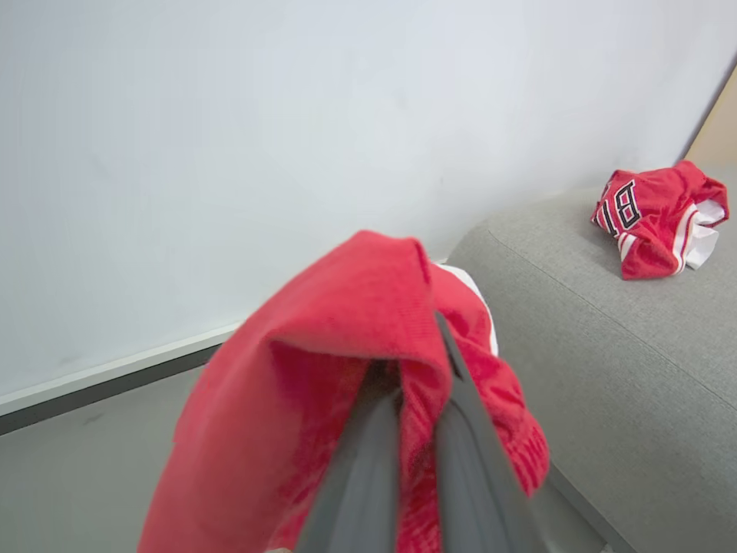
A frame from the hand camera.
1. Is the width of the red garment near column 660, row 202 above 9 centimetres? (Y/N)
Y
2. Please compute the straight-line distance between the red garment near column 660, row 202 and the large light-grey fabric seat near column 708, row 377.
21.3 centimetres
